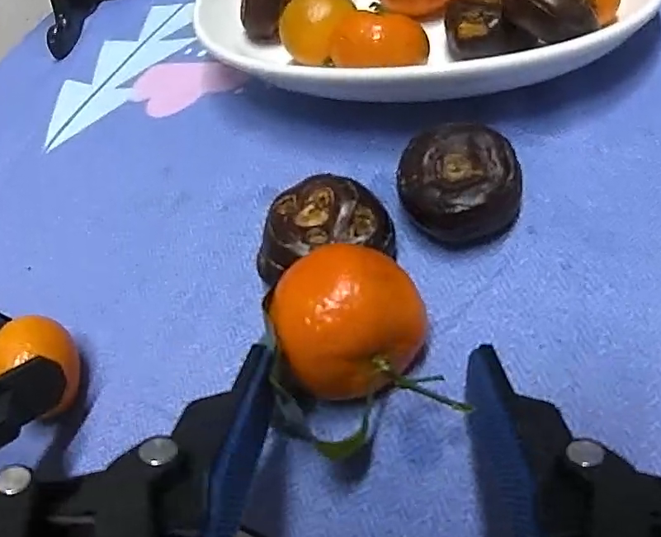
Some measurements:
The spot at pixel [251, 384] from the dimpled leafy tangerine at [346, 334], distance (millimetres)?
25mm
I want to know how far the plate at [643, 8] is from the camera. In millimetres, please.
149mm
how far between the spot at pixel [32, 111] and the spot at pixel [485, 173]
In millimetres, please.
327mm
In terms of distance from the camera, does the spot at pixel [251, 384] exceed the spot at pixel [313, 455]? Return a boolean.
False
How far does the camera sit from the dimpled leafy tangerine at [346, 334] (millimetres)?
116mm
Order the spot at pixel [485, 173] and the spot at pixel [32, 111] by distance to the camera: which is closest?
The spot at pixel [485, 173]
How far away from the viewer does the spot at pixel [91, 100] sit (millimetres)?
287mm
